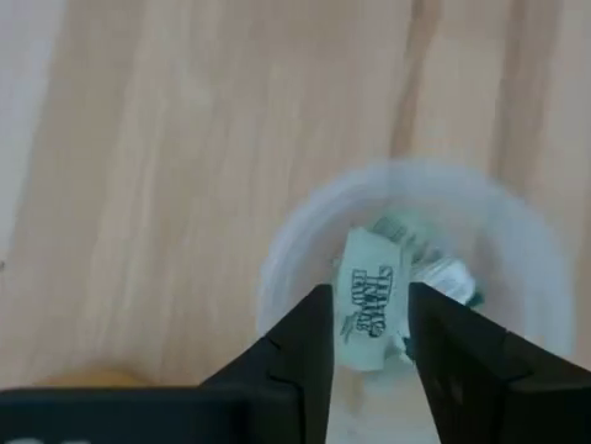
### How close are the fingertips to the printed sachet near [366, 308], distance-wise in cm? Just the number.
5.1

